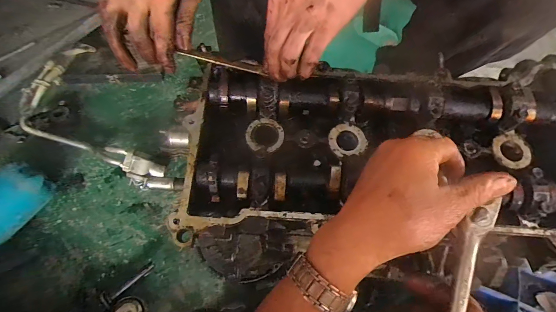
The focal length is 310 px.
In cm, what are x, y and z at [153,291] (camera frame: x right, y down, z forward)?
(-29.7, 32.4, 72.8)

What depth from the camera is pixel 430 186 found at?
0.709 feet

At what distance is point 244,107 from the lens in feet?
1.090

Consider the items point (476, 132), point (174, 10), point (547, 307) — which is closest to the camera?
point (174, 10)

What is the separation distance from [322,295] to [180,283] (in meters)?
0.638

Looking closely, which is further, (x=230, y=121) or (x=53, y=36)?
(x=53, y=36)

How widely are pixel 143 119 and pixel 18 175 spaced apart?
0.356 metres

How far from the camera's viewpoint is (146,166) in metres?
0.841

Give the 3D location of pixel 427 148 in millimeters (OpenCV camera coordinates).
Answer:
(110, -5, 225)

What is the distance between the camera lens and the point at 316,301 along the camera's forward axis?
0.674 ft

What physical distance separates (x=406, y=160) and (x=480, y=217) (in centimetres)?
7.6

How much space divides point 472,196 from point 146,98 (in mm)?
1037

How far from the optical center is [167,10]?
0.930 ft

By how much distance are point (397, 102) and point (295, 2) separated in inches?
5.97

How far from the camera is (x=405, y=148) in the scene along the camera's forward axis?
0.227 m

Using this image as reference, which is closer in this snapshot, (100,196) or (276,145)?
(276,145)

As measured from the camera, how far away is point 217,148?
0.311 m

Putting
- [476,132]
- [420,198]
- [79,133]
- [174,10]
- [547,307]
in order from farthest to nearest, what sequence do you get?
[79,133] > [547,307] > [476,132] > [174,10] > [420,198]

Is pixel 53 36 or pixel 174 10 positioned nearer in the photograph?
pixel 174 10

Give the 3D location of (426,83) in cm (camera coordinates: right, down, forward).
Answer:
(15.7, -7.7, 32.5)

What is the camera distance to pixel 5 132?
0.928 metres

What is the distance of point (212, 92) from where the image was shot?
335mm

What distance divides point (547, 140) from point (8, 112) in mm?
1158
